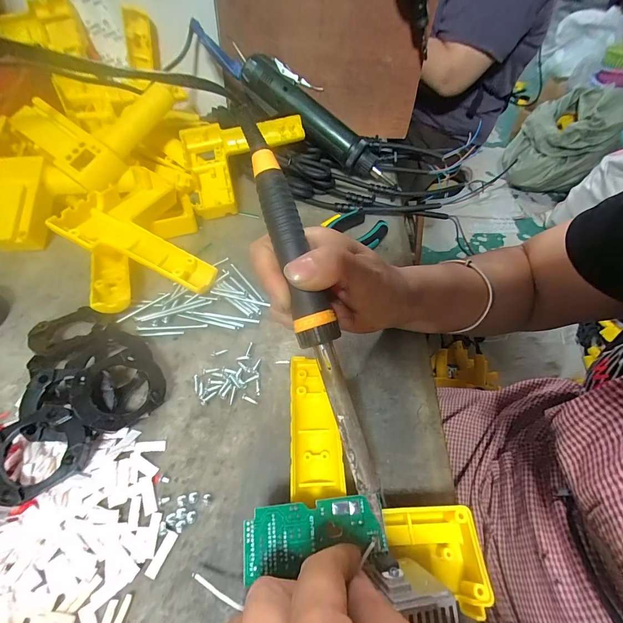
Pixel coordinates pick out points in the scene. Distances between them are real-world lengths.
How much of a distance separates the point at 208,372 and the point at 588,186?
5.785ft

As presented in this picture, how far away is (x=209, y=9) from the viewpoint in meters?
0.41

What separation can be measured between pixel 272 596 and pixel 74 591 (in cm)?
13.3

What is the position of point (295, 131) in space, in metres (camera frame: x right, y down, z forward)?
(-0.019, -0.221, 0.396)

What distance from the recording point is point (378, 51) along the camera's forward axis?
0.44 metres

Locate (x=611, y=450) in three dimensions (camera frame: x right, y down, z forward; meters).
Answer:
(0.192, 0.089, 0.206)

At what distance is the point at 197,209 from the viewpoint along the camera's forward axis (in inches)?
14.49

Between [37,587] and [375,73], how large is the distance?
632mm

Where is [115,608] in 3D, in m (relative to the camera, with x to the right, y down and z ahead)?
(-0.108, 0.164, 0.178)

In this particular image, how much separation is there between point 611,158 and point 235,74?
1.59 meters

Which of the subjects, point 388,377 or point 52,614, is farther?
point 388,377

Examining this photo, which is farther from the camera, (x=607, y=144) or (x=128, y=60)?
(x=607, y=144)

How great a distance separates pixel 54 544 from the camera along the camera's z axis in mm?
192

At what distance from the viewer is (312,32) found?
1.363 ft

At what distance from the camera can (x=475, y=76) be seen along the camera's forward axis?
2.546 ft

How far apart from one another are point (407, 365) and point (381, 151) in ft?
1.09

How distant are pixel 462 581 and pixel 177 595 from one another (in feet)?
0.54

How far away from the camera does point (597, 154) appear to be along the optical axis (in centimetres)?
165.4

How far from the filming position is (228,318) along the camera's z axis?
0.30m

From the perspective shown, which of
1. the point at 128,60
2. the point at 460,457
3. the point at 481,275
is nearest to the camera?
the point at 481,275

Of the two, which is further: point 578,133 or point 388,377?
point 578,133

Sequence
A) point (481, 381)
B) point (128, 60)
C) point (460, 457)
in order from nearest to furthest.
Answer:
point (460, 457) < point (128, 60) < point (481, 381)

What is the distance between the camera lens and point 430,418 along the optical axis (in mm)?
247
